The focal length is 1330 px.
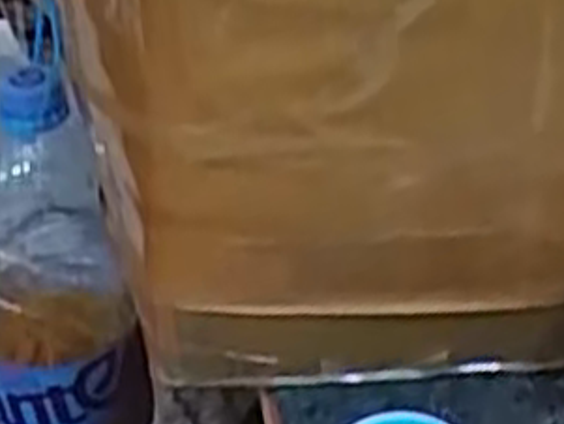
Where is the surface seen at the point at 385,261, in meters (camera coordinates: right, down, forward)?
(0.041, 0.020, 0.529)

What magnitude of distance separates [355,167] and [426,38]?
0.198 feet

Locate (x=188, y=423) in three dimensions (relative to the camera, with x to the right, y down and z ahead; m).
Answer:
(-0.067, 0.153, 0.975)

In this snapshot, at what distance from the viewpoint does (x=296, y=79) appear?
0.511 m

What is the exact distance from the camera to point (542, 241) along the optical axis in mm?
526

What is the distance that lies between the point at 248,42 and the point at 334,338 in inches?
5.05

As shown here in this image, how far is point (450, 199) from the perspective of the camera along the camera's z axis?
514 mm

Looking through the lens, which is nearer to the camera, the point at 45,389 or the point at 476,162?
the point at 476,162

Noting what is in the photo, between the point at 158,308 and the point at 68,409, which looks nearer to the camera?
the point at 158,308

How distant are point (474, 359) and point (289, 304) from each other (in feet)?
0.288

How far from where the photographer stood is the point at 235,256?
21.27 inches

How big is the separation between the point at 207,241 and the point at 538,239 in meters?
0.133

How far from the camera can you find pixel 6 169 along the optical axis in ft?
2.437

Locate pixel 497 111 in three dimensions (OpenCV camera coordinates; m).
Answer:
(0.081, -0.037, 0.492)

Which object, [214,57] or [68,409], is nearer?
[214,57]

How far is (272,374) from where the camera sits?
1.832ft

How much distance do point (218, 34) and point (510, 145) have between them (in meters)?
0.118

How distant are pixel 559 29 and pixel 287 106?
10.6 cm

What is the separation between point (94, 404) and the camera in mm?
739

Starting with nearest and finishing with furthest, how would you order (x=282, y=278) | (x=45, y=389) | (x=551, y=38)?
(x=551, y=38), (x=282, y=278), (x=45, y=389)

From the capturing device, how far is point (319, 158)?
510 millimetres

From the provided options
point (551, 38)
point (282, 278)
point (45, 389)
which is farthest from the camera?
point (45, 389)

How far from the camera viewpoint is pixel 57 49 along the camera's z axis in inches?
27.62
